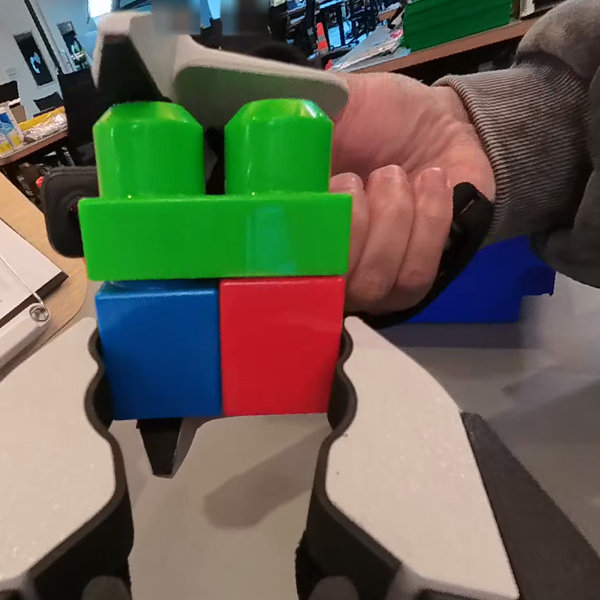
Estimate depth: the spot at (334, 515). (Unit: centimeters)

Approximately 6.7 centimeters.

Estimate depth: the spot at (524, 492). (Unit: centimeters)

Approximately 7.6 centimeters.

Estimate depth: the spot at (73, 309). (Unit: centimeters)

Approximately 29.6 centimeters.

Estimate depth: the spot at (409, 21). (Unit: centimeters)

Approximately 154.3 centimeters.

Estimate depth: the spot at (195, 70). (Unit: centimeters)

Approximately 11.4 centimeters.

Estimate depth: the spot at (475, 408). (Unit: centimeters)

Approximately 29.8 centimeters.

